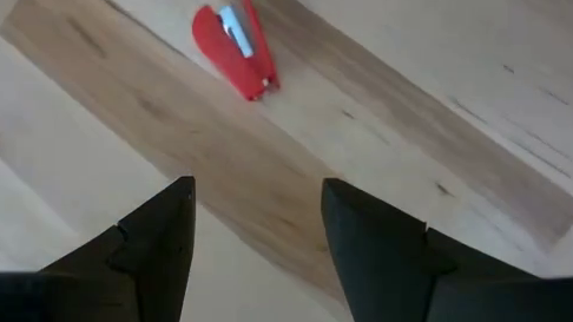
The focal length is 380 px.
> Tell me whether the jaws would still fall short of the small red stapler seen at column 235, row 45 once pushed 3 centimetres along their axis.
yep
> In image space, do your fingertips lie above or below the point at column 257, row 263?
above
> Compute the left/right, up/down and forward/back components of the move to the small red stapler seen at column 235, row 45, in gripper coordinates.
1.0 centimetres to the left, 3.8 centimetres up and 4.3 centimetres forward
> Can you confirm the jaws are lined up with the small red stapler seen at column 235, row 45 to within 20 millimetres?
nope
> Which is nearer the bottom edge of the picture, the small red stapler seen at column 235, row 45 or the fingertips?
the fingertips
